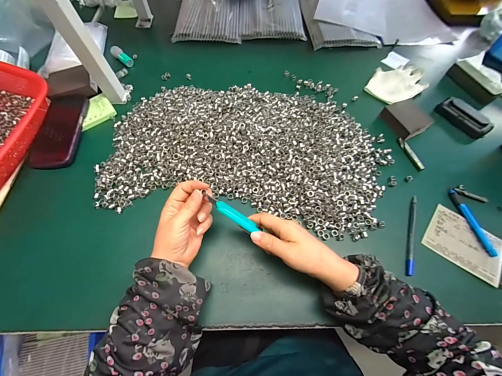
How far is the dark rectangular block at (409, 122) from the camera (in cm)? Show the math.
Edges: (389, 104), (416, 136)
True size parallel to the image plane ≈ 8.6 cm
Size in pixels = √((416 - 389)² + (136 - 104)²) = 42 px
Focal length ≈ 220 px
Depth = focal length · true size / size in pixels = 220 · 8.6 / 42 = 45.0 cm
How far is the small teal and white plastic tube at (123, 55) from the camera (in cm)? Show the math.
Edges: (110, 47), (133, 66)
True size parallel to the image plane ≈ 7.2 cm
Size in pixels = √((133 - 110)² + (66 - 47)²) = 30 px
Depth = focal length · true size / size in pixels = 220 · 7.2 / 30 = 52.8 cm
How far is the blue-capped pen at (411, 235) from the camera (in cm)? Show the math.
Edges: (412, 196), (409, 276)
True size parallel to the image plane ≈ 13.1 cm
Size in pixels = √((412 - 409)² + (276 - 196)²) = 80 px
Depth = focal length · true size / size in pixels = 220 · 13.1 / 80 = 36.0 cm
